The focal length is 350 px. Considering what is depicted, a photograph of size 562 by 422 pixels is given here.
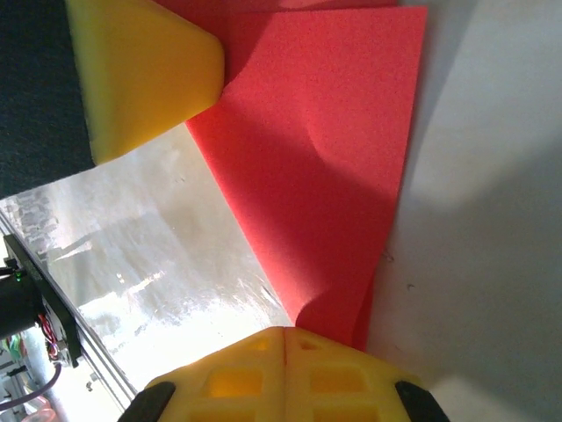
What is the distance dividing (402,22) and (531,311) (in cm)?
5.5

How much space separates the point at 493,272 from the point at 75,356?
39.6 centimetres

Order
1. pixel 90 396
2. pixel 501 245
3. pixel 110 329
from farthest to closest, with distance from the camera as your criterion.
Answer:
pixel 90 396 > pixel 110 329 > pixel 501 245

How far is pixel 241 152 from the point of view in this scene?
9.6cm

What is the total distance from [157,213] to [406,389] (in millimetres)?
117

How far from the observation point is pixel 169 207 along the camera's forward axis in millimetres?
136

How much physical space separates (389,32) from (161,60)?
4.6 centimetres

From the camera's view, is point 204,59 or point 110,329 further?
point 110,329

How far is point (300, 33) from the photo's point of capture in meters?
0.074

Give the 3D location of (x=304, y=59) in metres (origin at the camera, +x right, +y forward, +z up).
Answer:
(0.005, 0.075, 0.034)

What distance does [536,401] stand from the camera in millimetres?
63

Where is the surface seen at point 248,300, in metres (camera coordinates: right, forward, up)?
(-0.011, 0.117, -0.029)

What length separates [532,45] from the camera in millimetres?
50

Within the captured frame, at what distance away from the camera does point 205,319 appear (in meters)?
0.143

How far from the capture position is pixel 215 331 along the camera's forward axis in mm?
139

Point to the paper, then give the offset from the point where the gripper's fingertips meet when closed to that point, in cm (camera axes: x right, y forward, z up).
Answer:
(325,167), offset (0.9, -1.4, 4.6)

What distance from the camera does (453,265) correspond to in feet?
0.219

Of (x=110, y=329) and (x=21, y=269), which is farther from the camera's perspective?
(x=21, y=269)
